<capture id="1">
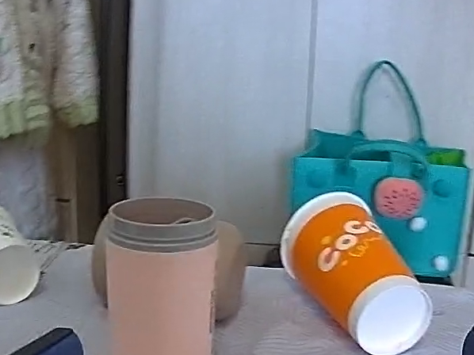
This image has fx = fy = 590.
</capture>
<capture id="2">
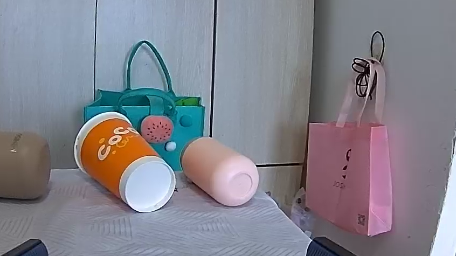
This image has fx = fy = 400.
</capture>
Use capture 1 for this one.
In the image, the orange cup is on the right.
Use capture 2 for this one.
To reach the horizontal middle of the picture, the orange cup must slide right.
